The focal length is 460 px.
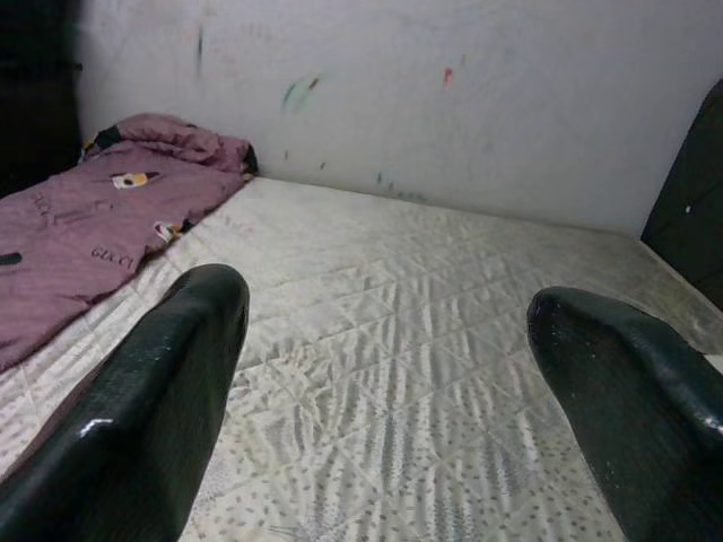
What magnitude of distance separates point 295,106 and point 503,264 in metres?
0.77

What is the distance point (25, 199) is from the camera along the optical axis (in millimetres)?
1054

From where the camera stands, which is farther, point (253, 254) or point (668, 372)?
point (253, 254)

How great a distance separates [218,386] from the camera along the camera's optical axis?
8.5 centimetres

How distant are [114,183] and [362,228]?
2.143ft

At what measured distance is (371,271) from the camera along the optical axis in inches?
40.01

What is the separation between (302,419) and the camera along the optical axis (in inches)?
24.76

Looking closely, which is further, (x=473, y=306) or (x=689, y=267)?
(x=689, y=267)

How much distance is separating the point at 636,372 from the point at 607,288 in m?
1.18

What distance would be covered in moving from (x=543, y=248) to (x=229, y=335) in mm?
1286

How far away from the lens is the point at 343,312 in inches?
34.04

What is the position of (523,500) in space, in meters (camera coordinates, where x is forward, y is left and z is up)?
(0.562, -0.197, -0.285)

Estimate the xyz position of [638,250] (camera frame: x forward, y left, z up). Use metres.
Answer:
(1.343, -0.809, 0.057)

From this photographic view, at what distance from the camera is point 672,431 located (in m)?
0.06

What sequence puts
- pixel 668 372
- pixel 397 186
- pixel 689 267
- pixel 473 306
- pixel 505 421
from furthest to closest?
pixel 397 186, pixel 689 267, pixel 473 306, pixel 505 421, pixel 668 372

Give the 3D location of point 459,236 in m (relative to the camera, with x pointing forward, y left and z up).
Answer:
(1.261, -0.262, 0.091)

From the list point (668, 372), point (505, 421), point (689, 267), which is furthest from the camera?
point (689, 267)

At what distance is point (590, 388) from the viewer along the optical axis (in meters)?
0.08

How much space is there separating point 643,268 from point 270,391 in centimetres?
108.4

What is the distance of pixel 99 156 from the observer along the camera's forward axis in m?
1.34

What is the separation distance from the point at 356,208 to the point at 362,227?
12.9cm

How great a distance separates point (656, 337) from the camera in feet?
0.23

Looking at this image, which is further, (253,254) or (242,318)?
(253,254)
